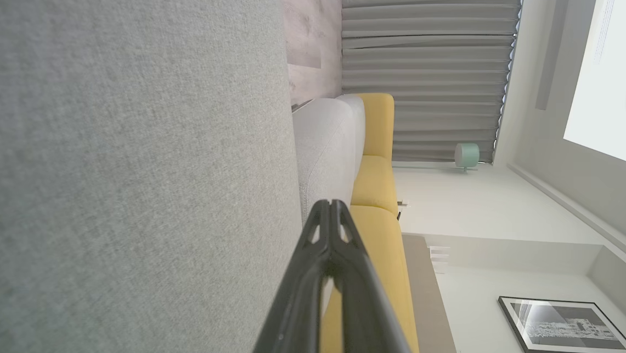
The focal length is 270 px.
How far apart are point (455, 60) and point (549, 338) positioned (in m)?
2.95

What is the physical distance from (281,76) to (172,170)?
0.21 meters

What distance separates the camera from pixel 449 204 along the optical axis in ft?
7.73

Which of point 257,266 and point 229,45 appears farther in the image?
point 257,266

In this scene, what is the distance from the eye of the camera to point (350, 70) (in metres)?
3.43

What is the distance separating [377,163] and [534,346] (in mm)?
1737

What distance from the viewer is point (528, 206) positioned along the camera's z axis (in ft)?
7.46

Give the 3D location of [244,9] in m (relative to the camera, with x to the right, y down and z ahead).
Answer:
(-0.055, -0.136, 0.222)

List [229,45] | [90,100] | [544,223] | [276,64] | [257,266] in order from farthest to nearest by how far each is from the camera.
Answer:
1. [544,223]
2. [276,64]
3. [257,266]
4. [229,45]
5. [90,100]

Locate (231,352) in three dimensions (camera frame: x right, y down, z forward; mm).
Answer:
(-62, 133, 199)

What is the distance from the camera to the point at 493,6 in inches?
113.06

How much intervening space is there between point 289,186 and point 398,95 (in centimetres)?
341.1

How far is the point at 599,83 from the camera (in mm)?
2021

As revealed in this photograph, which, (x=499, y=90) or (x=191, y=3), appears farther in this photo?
(x=499, y=90)

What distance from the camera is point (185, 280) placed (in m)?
0.15

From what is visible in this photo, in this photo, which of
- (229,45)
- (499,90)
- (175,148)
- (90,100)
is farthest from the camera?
(499,90)

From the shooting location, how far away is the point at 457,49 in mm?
3095

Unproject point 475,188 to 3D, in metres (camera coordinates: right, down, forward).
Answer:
(1.711, 0.122, 2.701)

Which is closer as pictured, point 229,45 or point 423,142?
point 229,45

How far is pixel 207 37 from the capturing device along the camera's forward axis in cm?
17.2

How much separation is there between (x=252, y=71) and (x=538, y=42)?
3.94 meters

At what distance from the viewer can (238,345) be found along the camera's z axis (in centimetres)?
20.9

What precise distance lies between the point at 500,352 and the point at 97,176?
186.6cm
